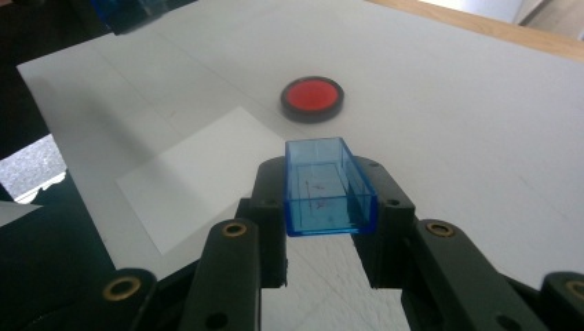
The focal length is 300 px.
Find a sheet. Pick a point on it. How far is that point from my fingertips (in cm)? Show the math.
Where the fingertips would meet: at (315, 182), depth ≈ 11.2 cm
Sheet: at (200, 174), depth ≈ 28.1 cm
Ahead = object depth − fingertip depth = 28.1 − 11.2 = 16.9 cm
Right of the fingertips ≈ -9.4 cm
Down from the fingertips ≈ 0.2 cm
Total distance = √(ahead² + right² + down²) = √(16.9² + (-9.4)² + 0.2²) = 19.3 cm
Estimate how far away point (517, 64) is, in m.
0.350
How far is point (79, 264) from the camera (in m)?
0.240
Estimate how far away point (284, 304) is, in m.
0.199
